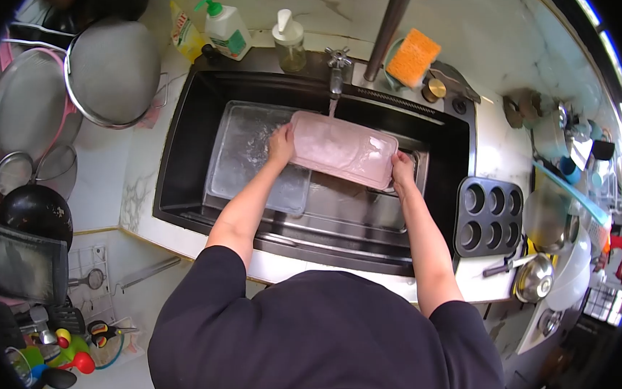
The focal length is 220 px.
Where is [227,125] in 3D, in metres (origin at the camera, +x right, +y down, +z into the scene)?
(-0.264, -0.219, 0.646)

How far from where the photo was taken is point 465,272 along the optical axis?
0.428 m

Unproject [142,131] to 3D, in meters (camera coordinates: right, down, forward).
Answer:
(-0.456, -0.171, 0.452)

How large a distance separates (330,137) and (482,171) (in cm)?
41.5

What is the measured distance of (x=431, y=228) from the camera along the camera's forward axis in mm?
401

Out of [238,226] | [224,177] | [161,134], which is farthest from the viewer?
[224,177]

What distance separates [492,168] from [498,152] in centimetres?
5.8

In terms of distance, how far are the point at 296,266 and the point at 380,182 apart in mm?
296

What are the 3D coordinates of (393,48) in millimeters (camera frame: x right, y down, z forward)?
(168, -291, 350)

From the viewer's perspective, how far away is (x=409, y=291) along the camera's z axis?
394mm

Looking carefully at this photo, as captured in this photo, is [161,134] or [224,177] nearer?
[161,134]

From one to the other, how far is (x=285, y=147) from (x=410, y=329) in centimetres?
45.7

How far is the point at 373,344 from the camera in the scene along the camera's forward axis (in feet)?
0.569

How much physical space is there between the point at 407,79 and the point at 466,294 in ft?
1.775

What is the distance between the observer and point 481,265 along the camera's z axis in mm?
425

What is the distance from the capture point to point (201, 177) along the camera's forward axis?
0.652 meters

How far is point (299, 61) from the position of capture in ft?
1.440

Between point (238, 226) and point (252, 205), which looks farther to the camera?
point (252, 205)

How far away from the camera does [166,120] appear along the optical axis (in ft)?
1.478

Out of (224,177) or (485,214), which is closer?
(485,214)

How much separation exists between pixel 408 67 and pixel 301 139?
0.330m

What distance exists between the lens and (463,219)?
15.63 inches

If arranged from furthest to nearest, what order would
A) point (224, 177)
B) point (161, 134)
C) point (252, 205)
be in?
point (224, 177), point (161, 134), point (252, 205)
